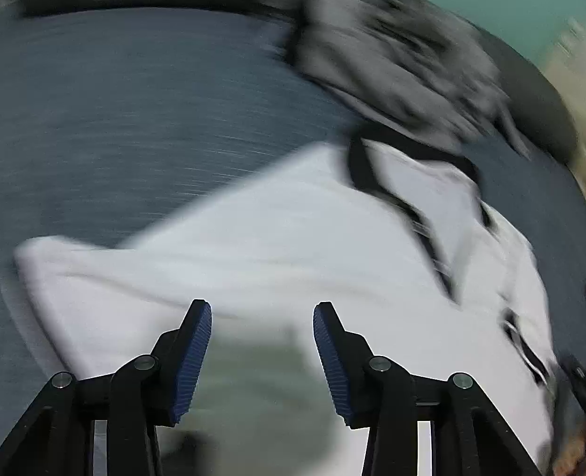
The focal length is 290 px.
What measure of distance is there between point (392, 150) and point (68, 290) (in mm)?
368

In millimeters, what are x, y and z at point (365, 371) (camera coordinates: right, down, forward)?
(22, 39, 76)

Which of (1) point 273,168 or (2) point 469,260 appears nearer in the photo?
(1) point 273,168

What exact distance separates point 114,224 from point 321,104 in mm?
289

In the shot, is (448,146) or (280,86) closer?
(280,86)

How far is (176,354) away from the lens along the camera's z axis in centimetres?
7.8

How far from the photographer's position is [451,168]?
1.238 ft

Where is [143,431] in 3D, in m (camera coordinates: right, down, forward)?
(-0.031, 0.044, 0.047)

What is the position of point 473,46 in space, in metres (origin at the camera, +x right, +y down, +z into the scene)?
(0.358, -0.352, 0.379)

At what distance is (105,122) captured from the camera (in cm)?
23.0

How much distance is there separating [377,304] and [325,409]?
94 millimetres

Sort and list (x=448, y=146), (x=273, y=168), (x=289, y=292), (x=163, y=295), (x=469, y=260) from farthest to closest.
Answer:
(x=448, y=146) > (x=469, y=260) > (x=273, y=168) > (x=289, y=292) > (x=163, y=295)

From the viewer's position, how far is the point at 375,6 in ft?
1.088

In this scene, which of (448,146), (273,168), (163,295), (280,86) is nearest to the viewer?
(163,295)

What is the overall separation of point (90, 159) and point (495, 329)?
0.464m

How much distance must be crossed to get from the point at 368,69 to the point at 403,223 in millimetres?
204

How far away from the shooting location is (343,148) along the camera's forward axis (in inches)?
12.47

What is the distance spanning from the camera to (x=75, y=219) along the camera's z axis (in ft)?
0.588

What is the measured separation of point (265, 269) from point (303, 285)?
3.0 centimetres

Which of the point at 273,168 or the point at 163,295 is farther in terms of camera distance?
the point at 273,168

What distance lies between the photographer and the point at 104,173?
0.206m

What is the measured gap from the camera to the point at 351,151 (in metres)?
0.313

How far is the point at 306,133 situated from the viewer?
1.009ft
